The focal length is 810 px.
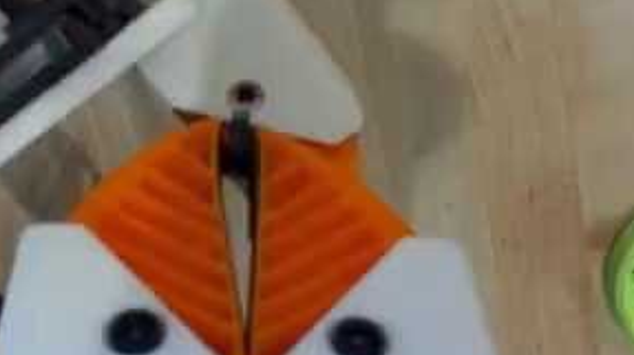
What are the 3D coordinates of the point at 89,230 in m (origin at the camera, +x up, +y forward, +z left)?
(-0.011, 0.159, 0.046)

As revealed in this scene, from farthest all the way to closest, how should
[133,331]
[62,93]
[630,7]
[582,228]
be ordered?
[582,228]
[630,7]
[62,93]
[133,331]

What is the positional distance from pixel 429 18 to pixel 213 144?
23.4 centimetres

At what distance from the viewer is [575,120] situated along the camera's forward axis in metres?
0.407

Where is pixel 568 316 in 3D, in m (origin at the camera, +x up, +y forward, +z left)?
(-0.071, 0.438, -0.129)

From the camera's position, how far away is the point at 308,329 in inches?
5.86

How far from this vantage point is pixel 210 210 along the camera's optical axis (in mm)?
169

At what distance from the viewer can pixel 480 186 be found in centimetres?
41.6

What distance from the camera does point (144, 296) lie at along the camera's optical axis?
5.63 inches

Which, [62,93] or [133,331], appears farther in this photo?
[62,93]

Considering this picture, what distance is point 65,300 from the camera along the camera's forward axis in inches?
5.50

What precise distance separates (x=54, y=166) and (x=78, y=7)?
22.5 cm

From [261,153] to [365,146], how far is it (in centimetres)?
23.1

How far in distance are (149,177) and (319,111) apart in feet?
0.208

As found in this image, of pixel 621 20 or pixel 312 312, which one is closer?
pixel 312 312

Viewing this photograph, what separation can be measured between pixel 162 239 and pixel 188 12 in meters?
0.065

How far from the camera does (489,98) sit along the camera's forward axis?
1.319 feet

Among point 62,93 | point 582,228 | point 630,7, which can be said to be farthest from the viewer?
point 582,228

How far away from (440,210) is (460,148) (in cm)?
3.4

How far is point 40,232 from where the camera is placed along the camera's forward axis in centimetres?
15.4

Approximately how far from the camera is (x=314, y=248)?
0.165 meters

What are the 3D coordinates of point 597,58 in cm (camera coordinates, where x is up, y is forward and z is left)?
(5.7, 39.8, -13.3)
